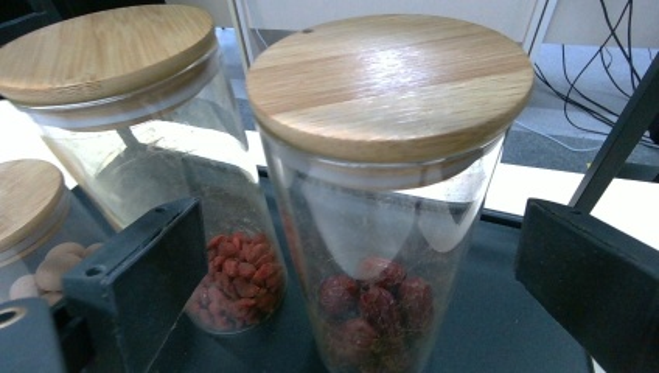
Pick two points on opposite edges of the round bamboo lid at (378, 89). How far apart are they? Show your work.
Actual size ≈ 6.3 cm
Endpoints: (247, 89), (530, 89)
Size in pixels = 530 - 247 = 283 px
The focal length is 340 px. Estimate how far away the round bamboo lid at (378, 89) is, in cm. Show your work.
Depth = focal length * actual size / size in pixels = 340 * 6.3 / 283 = 7.6 cm
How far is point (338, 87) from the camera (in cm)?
7.8
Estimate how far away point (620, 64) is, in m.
1.58
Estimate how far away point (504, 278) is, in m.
0.21
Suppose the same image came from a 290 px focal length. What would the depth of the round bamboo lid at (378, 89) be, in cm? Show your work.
Depth = focal length * actual size / size in pixels = 290 * 6.3 / 283 = 6.5 cm
